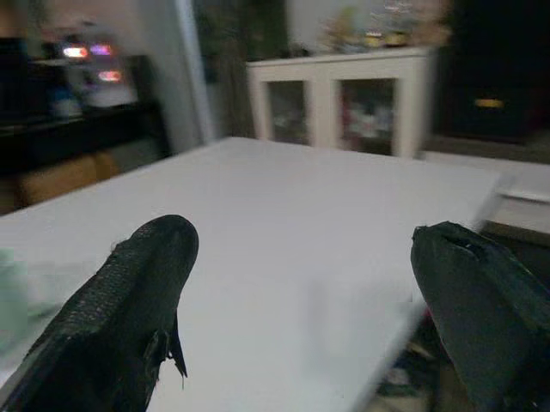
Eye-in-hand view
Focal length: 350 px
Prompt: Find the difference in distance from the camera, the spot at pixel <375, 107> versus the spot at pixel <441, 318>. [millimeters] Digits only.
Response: 1057

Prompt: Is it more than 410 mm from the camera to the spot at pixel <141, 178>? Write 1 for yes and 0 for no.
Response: 1

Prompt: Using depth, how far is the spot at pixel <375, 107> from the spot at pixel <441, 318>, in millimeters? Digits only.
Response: 1149

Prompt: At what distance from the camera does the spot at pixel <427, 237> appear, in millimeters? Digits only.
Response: 95

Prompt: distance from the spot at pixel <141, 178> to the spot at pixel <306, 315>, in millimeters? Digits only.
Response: 628

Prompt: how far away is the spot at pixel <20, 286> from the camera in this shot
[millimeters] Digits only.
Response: 342

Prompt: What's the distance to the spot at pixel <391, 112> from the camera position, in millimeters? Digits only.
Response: 1119

